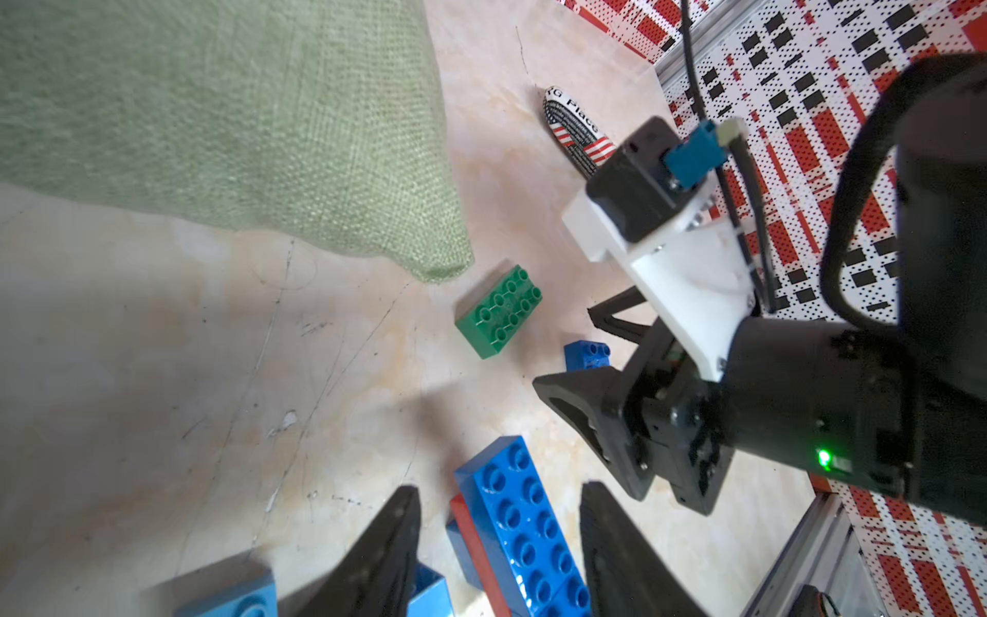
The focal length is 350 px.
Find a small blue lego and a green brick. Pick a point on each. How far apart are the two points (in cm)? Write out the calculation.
Small blue lego: pixel (587, 354), depth ~ 27.4 cm
Green brick: pixel (491, 322), depth ~ 23.2 cm
Gap across the image ~ 7.9 cm
Depth gap = 27.4 - 23.2 = 4.2 cm
Total distance = sqrt(gap across the image**2 + depth gap**2) = sqrt(7.9**2 + 4.2**2) = 8.9 cm
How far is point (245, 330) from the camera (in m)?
0.168
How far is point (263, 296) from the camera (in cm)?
17.7
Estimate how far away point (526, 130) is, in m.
0.350
